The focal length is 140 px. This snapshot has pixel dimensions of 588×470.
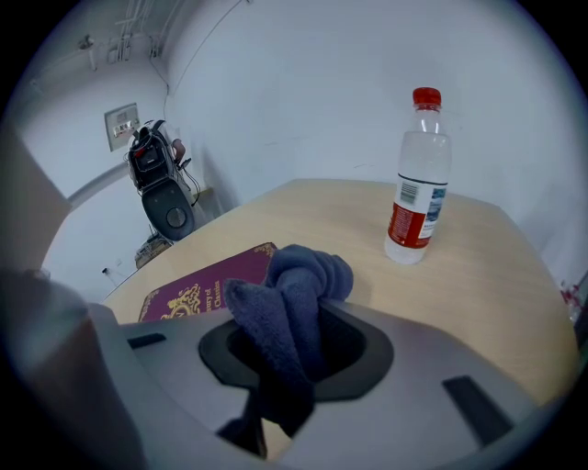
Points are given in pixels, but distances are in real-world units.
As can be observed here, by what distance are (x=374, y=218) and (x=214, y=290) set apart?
34.1 centimetres

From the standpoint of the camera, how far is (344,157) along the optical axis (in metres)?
0.57

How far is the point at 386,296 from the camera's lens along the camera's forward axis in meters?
0.15

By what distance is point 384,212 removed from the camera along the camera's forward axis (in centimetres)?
32.0

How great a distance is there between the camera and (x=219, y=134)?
3.061 feet

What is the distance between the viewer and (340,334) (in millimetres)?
71

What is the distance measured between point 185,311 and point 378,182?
0.70 metres

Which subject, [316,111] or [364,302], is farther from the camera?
[316,111]

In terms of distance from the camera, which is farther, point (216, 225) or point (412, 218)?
point (216, 225)

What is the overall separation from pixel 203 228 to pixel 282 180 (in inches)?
22.30

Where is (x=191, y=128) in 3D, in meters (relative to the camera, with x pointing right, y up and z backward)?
(-1.175, 1.140, -1.106)

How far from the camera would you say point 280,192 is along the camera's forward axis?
0.58 meters

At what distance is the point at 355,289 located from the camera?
6.72 inches

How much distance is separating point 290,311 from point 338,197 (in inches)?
16.32

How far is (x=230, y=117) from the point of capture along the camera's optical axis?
0.78 meters

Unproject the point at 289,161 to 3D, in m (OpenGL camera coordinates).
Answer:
(-0.041, 0.398, -0.736)

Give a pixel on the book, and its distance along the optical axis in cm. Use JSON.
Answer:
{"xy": [207, 285], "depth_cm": 15.9}

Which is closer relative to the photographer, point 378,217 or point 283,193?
point 378,217
